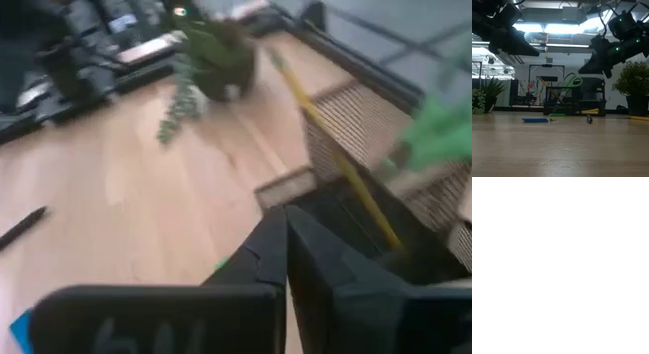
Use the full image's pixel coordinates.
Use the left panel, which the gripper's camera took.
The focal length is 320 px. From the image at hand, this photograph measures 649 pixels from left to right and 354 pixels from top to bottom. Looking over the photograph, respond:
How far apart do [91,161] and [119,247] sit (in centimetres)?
16.3

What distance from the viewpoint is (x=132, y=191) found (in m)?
0.361

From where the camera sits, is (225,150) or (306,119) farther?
(225,150)

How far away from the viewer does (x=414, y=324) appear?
3.5cm

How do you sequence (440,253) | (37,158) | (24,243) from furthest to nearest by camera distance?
(37,158) > (24,243) > (440,253)

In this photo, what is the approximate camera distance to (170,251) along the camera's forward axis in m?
0.289

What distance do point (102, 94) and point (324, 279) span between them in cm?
52.6

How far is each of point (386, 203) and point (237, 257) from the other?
0.186 metres

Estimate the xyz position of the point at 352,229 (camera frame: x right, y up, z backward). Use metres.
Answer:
(0.086, -0.039, -0.231)

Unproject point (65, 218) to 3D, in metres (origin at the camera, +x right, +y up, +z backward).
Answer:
(-0.186, -0.046, -0.359)

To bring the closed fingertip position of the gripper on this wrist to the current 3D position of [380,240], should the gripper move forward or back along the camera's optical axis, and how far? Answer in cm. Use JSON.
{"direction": "forward", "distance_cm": 11.1}

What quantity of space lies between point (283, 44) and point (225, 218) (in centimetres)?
34.3

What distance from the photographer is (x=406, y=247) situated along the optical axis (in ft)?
0.692

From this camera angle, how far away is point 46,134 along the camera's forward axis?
51.1 centimetres

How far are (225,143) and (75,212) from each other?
0.601 ft

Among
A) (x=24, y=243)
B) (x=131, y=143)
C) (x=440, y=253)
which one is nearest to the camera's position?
(x=440, y=253)

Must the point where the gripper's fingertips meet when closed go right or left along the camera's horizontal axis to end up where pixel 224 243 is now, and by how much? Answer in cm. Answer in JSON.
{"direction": "left", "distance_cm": 2.6}

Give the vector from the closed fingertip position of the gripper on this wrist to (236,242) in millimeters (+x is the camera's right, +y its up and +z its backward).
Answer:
(-16, -38, -169)

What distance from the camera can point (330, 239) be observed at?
81 millimetres

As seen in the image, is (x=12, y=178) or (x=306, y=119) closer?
(x=306, y=119)

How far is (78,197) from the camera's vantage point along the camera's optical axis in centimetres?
37.8

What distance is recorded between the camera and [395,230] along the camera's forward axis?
21.9 cm

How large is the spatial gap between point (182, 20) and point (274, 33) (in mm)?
247

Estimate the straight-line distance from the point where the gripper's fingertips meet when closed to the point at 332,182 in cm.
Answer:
14.5

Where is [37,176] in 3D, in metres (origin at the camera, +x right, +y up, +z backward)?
(-0.259, 0.001, -0.433)

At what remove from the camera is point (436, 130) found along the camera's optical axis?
168mm

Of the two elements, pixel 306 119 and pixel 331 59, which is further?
pixel 331 59
